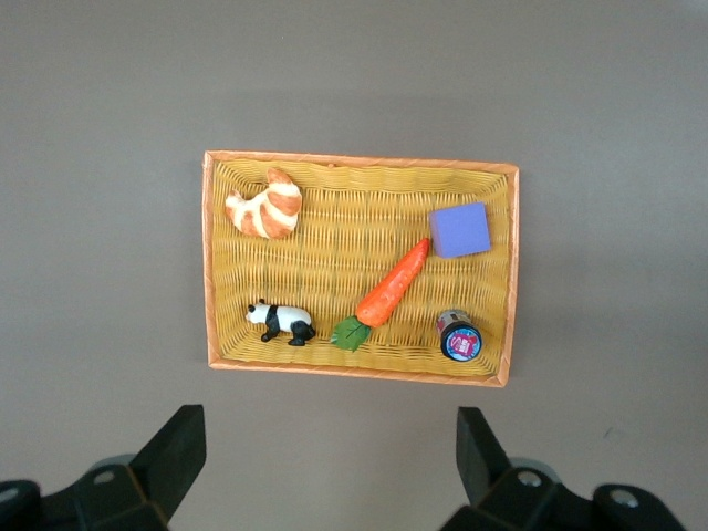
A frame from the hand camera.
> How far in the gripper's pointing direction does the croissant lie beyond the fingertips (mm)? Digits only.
400
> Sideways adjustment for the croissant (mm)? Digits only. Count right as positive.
-104
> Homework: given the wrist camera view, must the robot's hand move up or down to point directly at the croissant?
up
